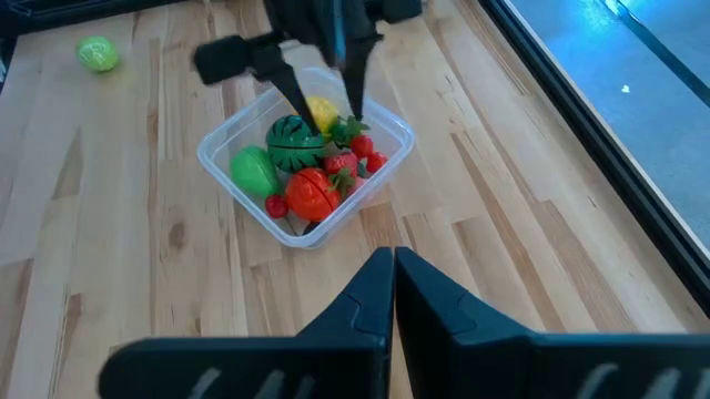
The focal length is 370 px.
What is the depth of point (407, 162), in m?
0.42
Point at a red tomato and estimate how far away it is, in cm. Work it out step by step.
Pixel: (312, 198)
Endpoints: (295, 175), (327, 214)
Span in the image = sqrt((327 - 295)^2 + (214 - 175)^2) = 50 px
Actual span: about 5.0 cm
Distance from the camera = focal length * actual span / span in the image = 370 * 5.0 / 50 = 37.0 cm
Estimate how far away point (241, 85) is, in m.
0.49
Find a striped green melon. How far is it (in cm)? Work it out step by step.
Pixel: (296, 145)
Endpoints: (267, 150), (321, 135)
Span in the image = sqrt((321 - 267)^2 + (150 - 135)^2) = 56 px
Actual span: about 5.9 cm
Distance from the camera = focal length * actual span / span in the image = 370 * 5.9 / 56 = 39.0 cm
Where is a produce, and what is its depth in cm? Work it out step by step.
Pixel: (252, 171)
Endpoints: (241, 151), (265, 196)
Span in the image = sqrt((265 - 241)^2 + (196 - 151)^2) = 51 px
Actual span: about 5.6 cm
Distance from the camera = focal length * actual span / span in the image = 370 * 5.6 / 51 = 40.6 cm
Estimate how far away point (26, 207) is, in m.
0.42
